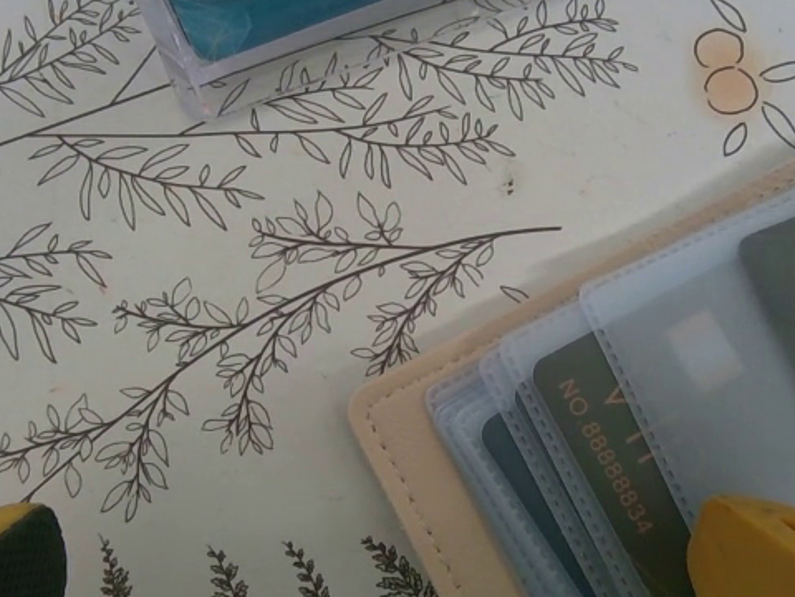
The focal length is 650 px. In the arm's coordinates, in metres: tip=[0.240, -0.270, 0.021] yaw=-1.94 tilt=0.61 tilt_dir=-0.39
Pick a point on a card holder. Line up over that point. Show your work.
Card holder: pixel (469, 422)
Going straight down, the gripper lands at: (373, 515)
Gap right in the picture ≈ 0.016 m
Gap up in the picture ≈ 0.015 m
Picture right, in the arm's axes = (cos(yaw), sin(yaw)) = (cos(-1.94), sin(-1.94)) = (-0.361, -0.933)
Picture up, in the arm's axes = (-sin(yaw), cos(yaw)) = (0.933, -0.361)
Move = gap right * picture right + gap up * picture up = 0.016 * (-0.361, -0.933) + 0.015 * (0.933, -0.361) = (0.008, -0.020) m
Target = tip + move = (0.240, -0.270) + (0.008, -0.020) = (0.248, -0.290) m
Length of the move = sqrt(0.008^2 + (-0.020)^2) = 0.022 m
Lined up to begin with (within 0.02 m)? 0.022 >= 0.02, so no
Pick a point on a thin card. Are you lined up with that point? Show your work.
Thin card: pixel (575, 380)
Going straight down, the gripper lands at: (373, 515)
Gap right in the picture ≈ 0.031 m
Gap up in the picture ≈ 0.020 m
Picture right, in the arm's axes = (cos(yaw), sin(yaw)) = (cos(-1.94), sin(-1.94)) = (-0.361, -0.933)
Picture up, in the arm's axes = (-sin(yaw), cos(yaw)) = (0.933, -0.361)
Move = gap right * picture right + gap up * picture up = 0.031 * (-0.361, -0.933) + 0.020 * (0.933, -0.361) = (0.007, -0.036) m
Target = tip + move = (0.240, -0.270) + (0.007, -0.036) = (0.247, -0.306) m
Length of the move = sqrt(0.007^2 + (-0.036)^2) = 0.037 m
Lined up (within 0.02 m)? 0.037 >= 0.02, so no
